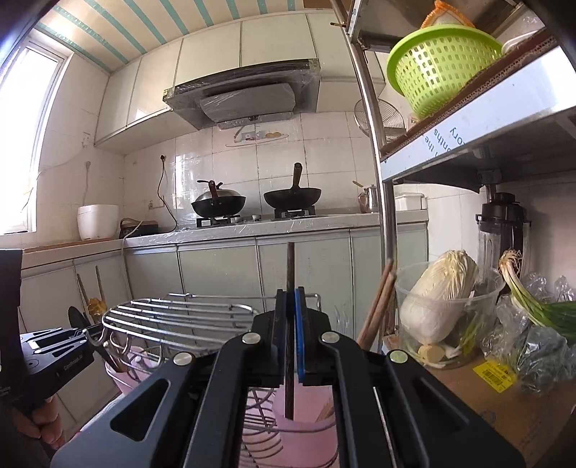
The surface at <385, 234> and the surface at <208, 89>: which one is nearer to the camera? the surface at <385, 234>
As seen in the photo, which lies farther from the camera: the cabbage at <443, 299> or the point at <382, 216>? the point at <382, 216>
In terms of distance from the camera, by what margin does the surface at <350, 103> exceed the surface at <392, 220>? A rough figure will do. 81 cm
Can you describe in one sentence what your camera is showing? My camera shows a kitchen with a metal rack in front of my gripper, two pans on stoves along a tiled wall, and vegetables and a blender on the right.
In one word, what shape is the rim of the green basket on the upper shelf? Round
